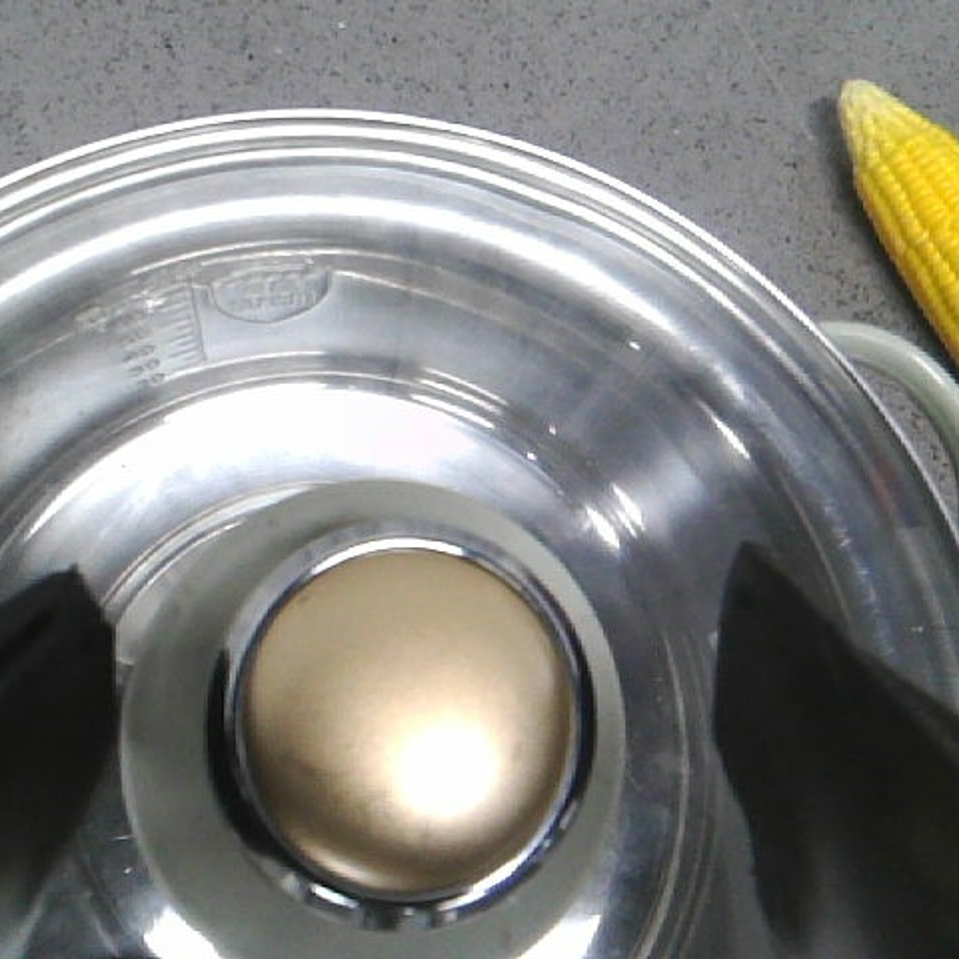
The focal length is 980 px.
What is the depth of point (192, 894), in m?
0.122
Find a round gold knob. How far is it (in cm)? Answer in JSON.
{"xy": [412, 704], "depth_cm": 11.1}
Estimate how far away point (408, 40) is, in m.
0.383
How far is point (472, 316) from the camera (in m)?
0.225
